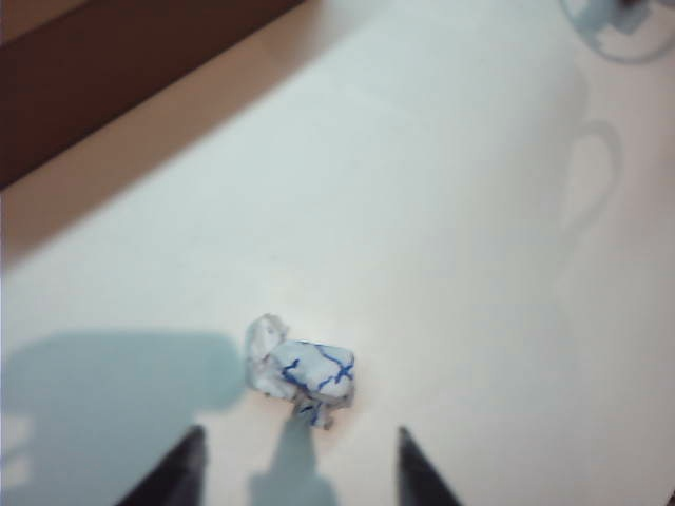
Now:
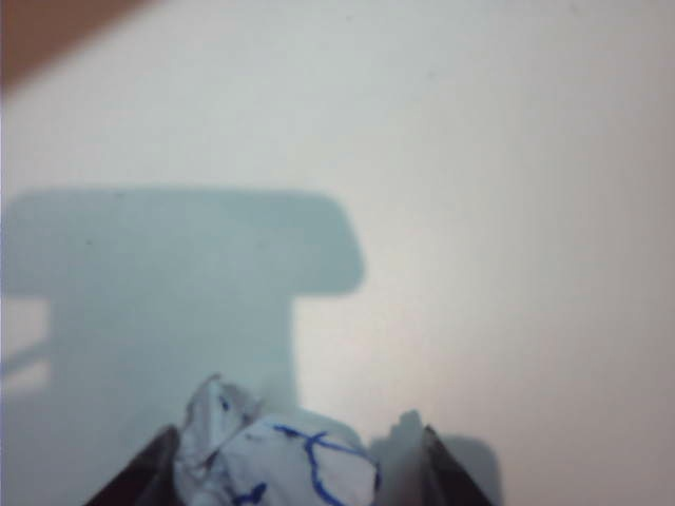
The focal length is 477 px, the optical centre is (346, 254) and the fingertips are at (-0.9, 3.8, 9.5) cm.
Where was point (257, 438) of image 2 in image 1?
[289, 346]
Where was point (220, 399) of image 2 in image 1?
[268, 328]
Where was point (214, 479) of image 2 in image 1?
[269, 368]
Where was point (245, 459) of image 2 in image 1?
[285, 353]
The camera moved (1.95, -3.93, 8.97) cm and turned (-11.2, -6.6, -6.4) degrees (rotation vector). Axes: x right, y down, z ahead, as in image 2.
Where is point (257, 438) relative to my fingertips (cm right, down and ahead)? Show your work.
Match in image 1: (289, 346)
Lens distortion: small
Corrected for the turn = (289, 346) rotated by (11.2, 6.6, 6.4) degrees = (340, 248)
Disparity in y = 248 − 438 = -190 px
Pixels from centre = 248 − 254 = -6 px
Depth = (focal length × move down − pixels from centre × move ahead) / disparity = (477 × (-3.93) − (-6) × 8.97) / (-190) = (-1874.61 − (-53.82)) / (-190) = -1820.79 / (-190) = 9.6 cm
Right of the camera = (x − centre x) × depth / focal length = (257 − 346) × 9.6 / 477 = -1.8 cm
Down from the camera = (y − centre y) × depth / focal length = (438 − 254) × 9.6 / 477 = 3.7 cm
From the fingertips = (right, down, depth) − fingertips = (-1.8, 3.7, 9.6) − (-0.9, 3.8, 9.5) = (-0.9, -0.1, 0.1) cm
Between the fingers? yes
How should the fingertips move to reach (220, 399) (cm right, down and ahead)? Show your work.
Match in image 1: (268, 328)
Lens distortion: small
Corrected for the turn = (268, 328) rotated by (11.2, 6.6, 6.4) degrees = (322, 228)
Disparity in y = 228 − 399 = -171 px
Pixels from centre = 228 − 254 = -26 px
Depth = (focal length × move down − pixels from centre × move ahead) / disparity = (477 × (-3.93) − (-26) × 8.97) / (-171) = (-1874.61 − (-233.22)) / (-171) = -1641.39 / (-171) = 9.6 cm
Right of the camera = (x − centre x) × depth / focal length = (220 − 346) × 9.6 / 477 = -2.5 cm
Down from the camera = (y − centre y) × depth / focal length = (399 − 254) × 9.6 / 477 = 2.9 cm
From the fingertips = (right, down, depth) − fingertips = (-2.5, 2.9, 9.6) − (-0.9, 3.8, 9.5) = (-1.6, -0.9, 0.1) cm
Between the fingers? maybe
